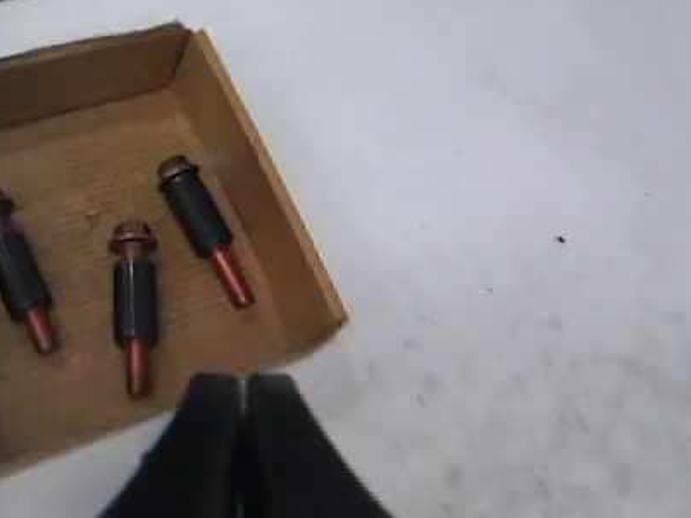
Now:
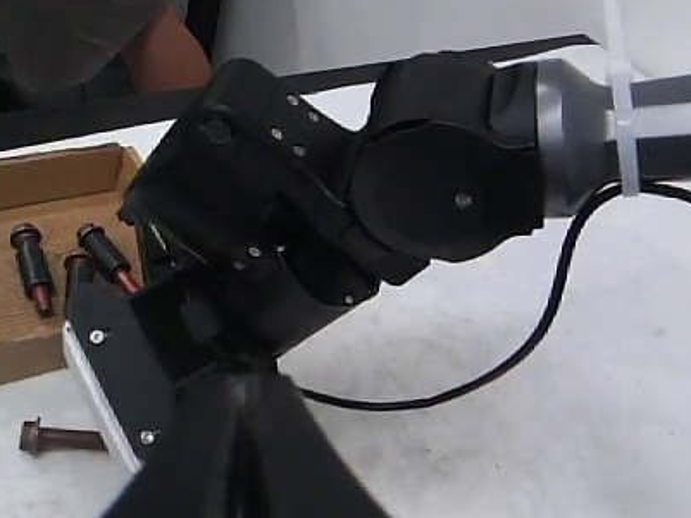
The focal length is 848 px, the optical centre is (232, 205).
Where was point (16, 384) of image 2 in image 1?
[42, 464]
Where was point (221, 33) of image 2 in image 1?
out of view
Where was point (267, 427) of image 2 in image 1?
on the gripper
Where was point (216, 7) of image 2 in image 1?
out of view
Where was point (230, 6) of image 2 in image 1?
out of view
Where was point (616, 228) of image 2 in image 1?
out of view
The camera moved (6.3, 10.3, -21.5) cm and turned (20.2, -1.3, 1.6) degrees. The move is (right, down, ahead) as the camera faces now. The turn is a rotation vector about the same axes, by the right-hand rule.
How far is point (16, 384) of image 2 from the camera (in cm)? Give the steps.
Match in image 1: (42, 464)
Lens distortion: small
Without the rotation = (42, 464) rotated by (-20.2, 1.3, -1.6) degrees = (40, 852)
Shift in y = 852 - 384 = 468 px
Pixels from centre = 852 - 205 = 647 px
Depth = (focal length * move down - pixels from centre * move ahead) / shift = (848 * 10.3 - 647 * (-21.5)) / 468 = (8734.4 - (-13910.5)) / 468 = 22644.9 / 468 = 48.4 cm
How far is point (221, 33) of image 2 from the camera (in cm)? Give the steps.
Match in image 1: out of view, so can't triangulate
Estimated depth: about 181.0 cm
